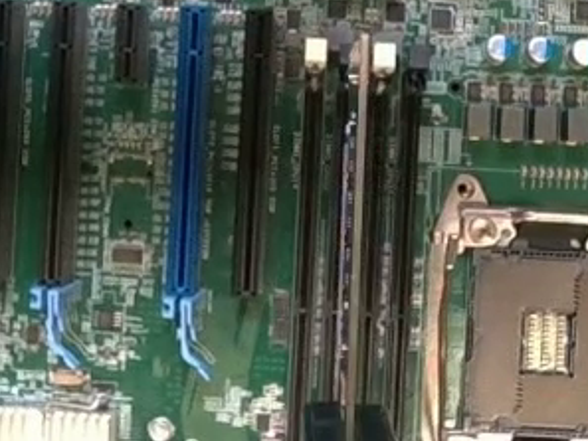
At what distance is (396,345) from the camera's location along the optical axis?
25.4 cm

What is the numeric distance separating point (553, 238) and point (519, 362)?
4.1 cm

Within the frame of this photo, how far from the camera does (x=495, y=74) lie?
24.7 centimetres

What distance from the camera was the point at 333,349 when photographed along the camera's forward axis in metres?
0.255

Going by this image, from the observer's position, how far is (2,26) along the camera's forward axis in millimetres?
239

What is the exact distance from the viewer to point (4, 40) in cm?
23.9

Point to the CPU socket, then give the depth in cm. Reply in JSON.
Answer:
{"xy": [553, 333], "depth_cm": 25.4}

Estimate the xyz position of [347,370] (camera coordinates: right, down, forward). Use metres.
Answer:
(0.017, 0.047, 0.252)

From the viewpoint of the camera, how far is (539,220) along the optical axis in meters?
0.250

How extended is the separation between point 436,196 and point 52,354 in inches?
5.31

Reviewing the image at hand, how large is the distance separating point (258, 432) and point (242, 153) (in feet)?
0.297

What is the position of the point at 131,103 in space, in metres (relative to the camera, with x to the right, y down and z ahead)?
(-0.053, -0.038, 0.251)

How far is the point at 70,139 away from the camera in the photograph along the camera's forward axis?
24.7cm

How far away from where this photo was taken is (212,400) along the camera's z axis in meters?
0.259

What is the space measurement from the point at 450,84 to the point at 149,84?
97 mm

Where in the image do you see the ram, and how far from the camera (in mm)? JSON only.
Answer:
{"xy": [351, 224], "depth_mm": 249}
